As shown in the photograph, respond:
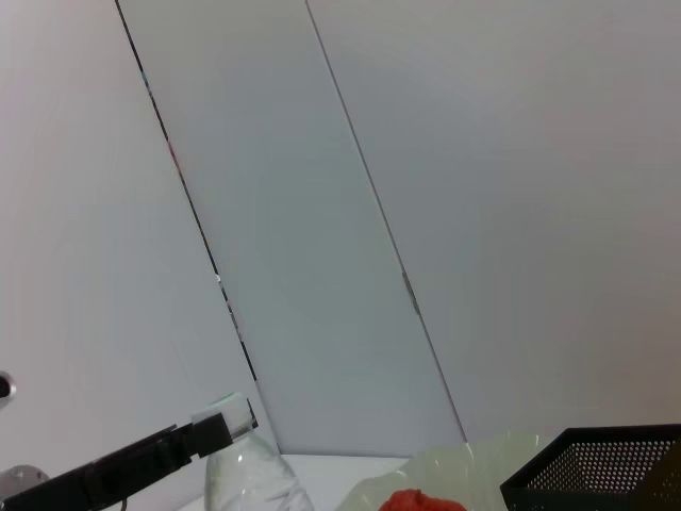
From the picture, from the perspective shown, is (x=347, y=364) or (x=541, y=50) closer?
(x=541, y=50)

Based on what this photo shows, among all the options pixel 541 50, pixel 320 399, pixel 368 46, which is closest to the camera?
pixel 541 50

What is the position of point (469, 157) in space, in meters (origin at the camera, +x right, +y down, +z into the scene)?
(0.107, -0.088, 0.568)

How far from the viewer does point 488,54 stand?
0.526m

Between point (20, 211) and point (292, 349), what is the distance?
15.61 inches

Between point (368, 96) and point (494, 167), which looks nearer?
point (494, 167)

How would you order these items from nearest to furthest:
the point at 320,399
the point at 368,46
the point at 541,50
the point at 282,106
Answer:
1. the point at 541,50
2. the point at 368,46
3. the point at 282,106
4. the point at 320,399

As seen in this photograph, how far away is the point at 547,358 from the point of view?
0.567 metres

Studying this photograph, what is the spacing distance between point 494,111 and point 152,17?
22.91 inches

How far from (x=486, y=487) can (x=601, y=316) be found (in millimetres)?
170

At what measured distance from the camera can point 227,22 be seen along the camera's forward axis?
2.572 feet

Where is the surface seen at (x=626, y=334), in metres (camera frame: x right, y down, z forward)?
(0.216, 0.061, 0.505)

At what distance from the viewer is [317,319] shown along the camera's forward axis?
820 mm

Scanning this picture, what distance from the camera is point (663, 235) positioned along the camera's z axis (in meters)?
0.463

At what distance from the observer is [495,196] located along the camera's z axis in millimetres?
560

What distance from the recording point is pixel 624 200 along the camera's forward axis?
47.6cm

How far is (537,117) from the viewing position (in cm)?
50.9

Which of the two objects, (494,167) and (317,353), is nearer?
(494,167)

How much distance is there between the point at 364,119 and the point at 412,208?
0.340 ft

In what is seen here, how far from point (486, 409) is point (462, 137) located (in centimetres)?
26.8

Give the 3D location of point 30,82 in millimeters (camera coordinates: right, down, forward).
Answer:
(-426, -235, 874)

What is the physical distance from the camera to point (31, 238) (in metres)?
0.844

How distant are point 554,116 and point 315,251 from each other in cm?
36.1
